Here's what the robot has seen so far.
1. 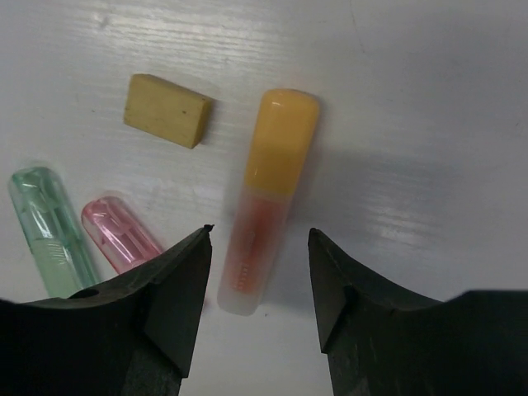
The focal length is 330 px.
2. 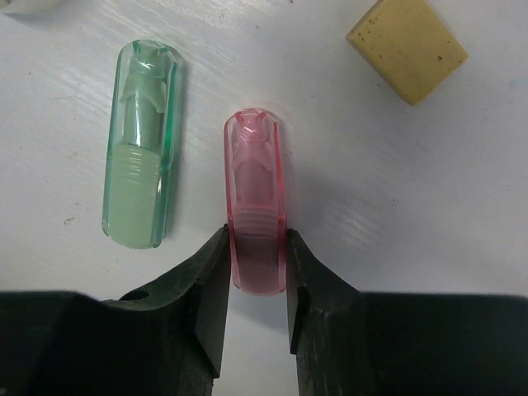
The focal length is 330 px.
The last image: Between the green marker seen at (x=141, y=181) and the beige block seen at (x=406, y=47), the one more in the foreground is the beige block.
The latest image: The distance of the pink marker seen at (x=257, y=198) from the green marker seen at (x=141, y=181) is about 2 inches.
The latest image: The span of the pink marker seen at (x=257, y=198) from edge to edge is 1 inch.
